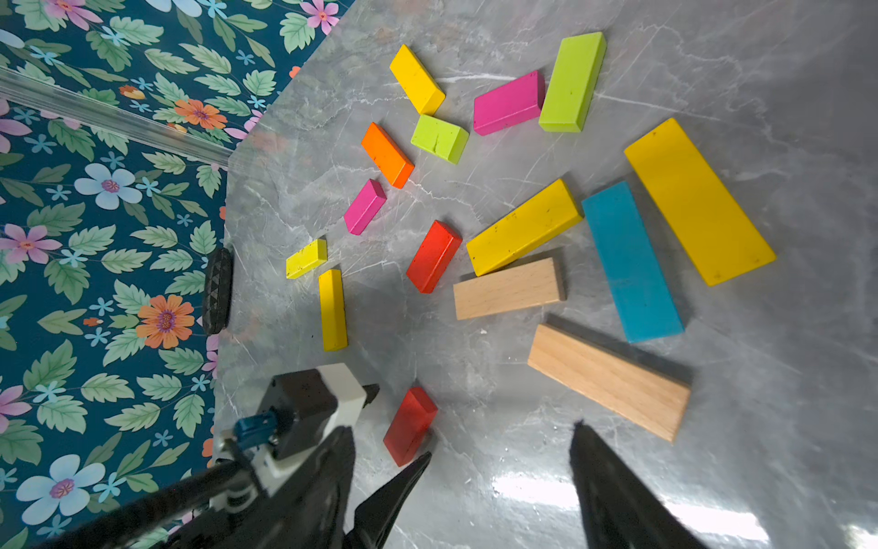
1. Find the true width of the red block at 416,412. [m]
0.033 m, roughly.
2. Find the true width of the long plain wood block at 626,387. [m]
0.029 m, roughly.
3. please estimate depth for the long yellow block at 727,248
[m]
About 0.158 m.
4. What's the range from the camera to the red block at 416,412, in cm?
Looks like 27.3 cm.
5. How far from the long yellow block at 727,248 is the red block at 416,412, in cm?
It's about 24.3 cm.
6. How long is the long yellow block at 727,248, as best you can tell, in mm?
around 89 mm
